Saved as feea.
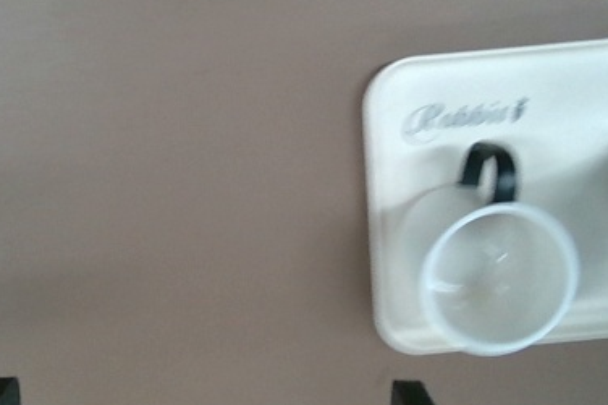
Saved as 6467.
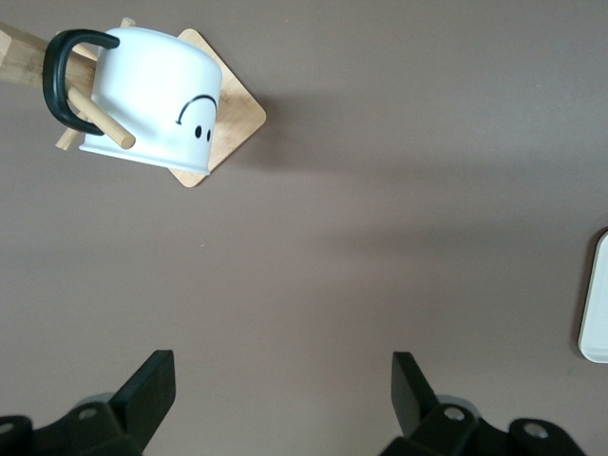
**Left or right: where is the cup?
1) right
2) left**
2)

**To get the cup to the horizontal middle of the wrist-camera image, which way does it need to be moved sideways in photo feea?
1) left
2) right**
1)

